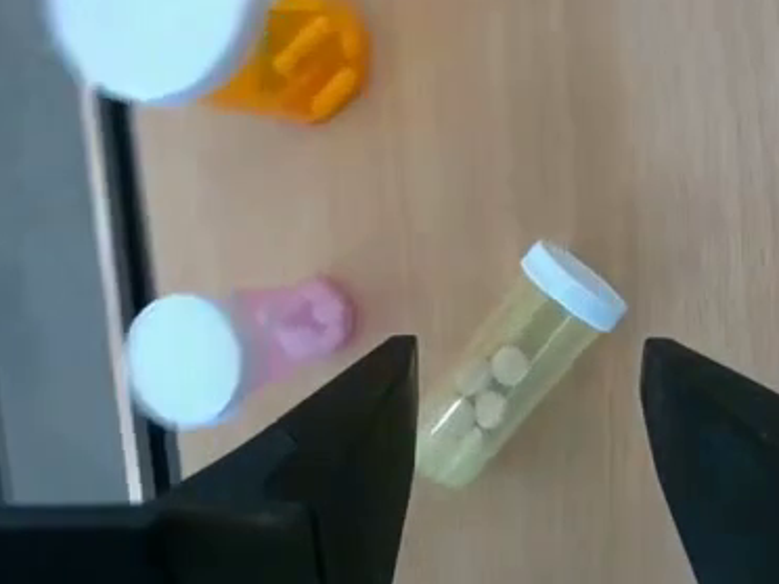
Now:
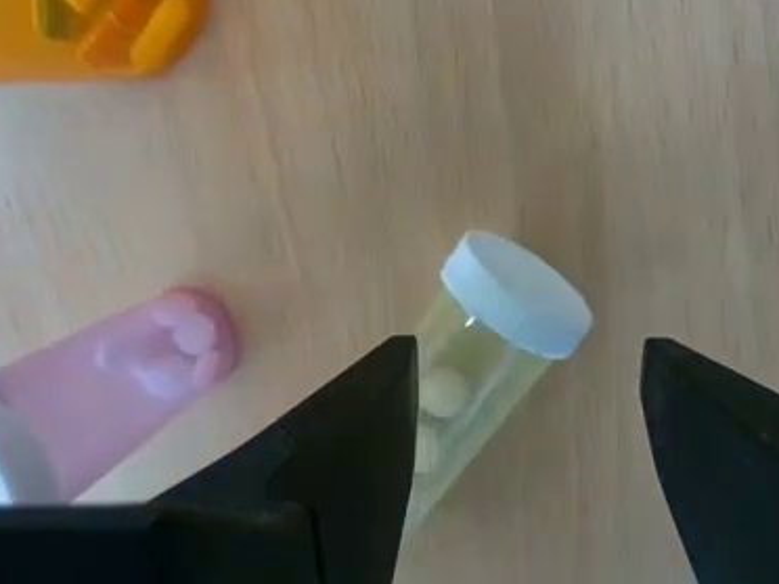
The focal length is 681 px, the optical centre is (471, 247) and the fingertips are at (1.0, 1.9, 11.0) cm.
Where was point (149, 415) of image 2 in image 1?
[281, 367]
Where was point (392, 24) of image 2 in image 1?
[497, 96]
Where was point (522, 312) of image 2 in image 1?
[578, 293]
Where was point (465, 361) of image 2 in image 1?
[527, 337]
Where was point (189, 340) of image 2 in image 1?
[323, 313]
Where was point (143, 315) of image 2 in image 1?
[292, 291]
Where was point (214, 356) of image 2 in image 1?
[339, 327]
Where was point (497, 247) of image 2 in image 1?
[560, 251]
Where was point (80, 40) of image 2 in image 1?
[280, 93]
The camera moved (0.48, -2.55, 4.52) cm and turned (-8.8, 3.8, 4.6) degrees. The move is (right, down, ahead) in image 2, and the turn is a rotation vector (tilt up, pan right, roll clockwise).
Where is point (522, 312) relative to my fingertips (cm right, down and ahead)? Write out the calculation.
In image 1: (578, 293)
Lens distortion: small
Corrected for the turn = (578, 293) rotated by (8.8, -3.8, -4.6) degrees = (531, 181)
Shift in y = 181 - 312 = -131 px
Pixels from centre = 181 - 247 = -66 px
Depth = (focal length * move down - pixels from centre * move ahead) / shift = (681 * (-2.55) - (-66) * 4.52) / (-131) = (-1736.55 - (-298.32)) / (-131) = -1438.23 / (-131) = 11.0 cm
Right of the camera = (x - centre x) * depth / focal length = (522 - 471) * 11.0 / 681 = 0.8 cm
Down from the camera = (y - centre y) * depth / focal length = (312 - 247) * 11.0 / 681 = 1.0 cm
From the fingertips = (right, down, depth) - fingertips = (0.8, 1.0, 11.0) - (1.0, 1.9, 11.0) = (-0.2, -0.9, 0.0) cm
If I closed now, would that point be between the fingertips? yes
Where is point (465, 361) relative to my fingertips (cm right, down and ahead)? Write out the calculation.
In image 1: (527, 337)
Lens distortion: small
Corrected for the turn = (527, 337) rotated by (8.8, -3.8, -4.6) degrees = (484, 229)
Shift in y = 229 - 361 = -132 px
Pixels from centre = 229 - 247 = -18 px
Depth = (focal length * move down - pixels from centre * move ahead) / shift = (681 * (-2.55) - (-18) * 4.52) / (-132) = (-1736.55 - (-81.36)) / (-132) = -1655.19 / (-132) = 12.5 cm
Right of the camera = (x - centre x) * depth / focal length = (465 - 471) * 12.5 / 681 = -0.1 cm
Down from the camera = (y - centre y) * depth / focal length = (361 - 247) * 12.5 / 681 = 2.1 cm
From the fingertips = (right, down, depth) - fingertips = (-0.1, 2.1, 12.5) - (1.0, 1.9, 11.0) = (-1.1, 0.2, 1.5) cm
If I closed now, would that point be between the fingertips? maybe
